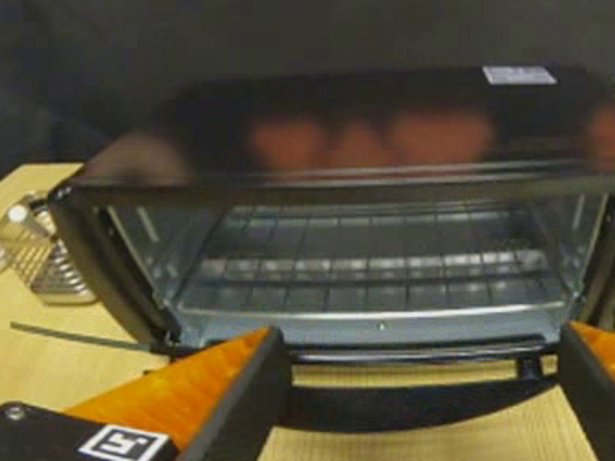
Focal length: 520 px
Out of the door @ <407, 351> and the point at <205, 381>, which is closer in?
(1) the door @ <407, 351>
(2) the point at <205, 381>
2
Camera distance of the black toaster oven @ <375, 138>?
(1) 533 mm
(2) 951 mm
(3) 167 mm
(4) 298 mm
4
What distance separates the door @ <407, 351> from the black toaster oven @ <375, 138>?
(1) 163 mm
(2) 270 mm
1
Is the point at <247, 312> or the point at <18, 56> the nearer one?
(1) the point at <18, 56>
(2) the point at <247, 312>
2
What's the distance from my viewpoint to the point at <172, 384>?
(1) 127 mm
(2) 39 mm
(3) 71 mm
1
